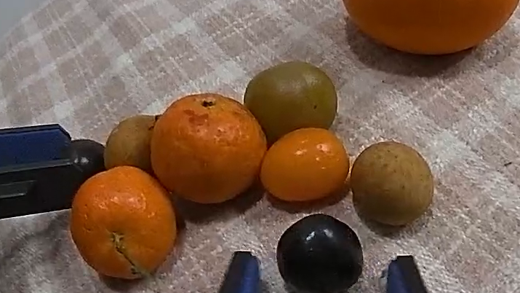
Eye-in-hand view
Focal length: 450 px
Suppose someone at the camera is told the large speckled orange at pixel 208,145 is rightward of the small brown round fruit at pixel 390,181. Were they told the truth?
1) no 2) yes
1

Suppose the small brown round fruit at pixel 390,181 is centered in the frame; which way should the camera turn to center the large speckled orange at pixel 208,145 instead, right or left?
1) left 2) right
1

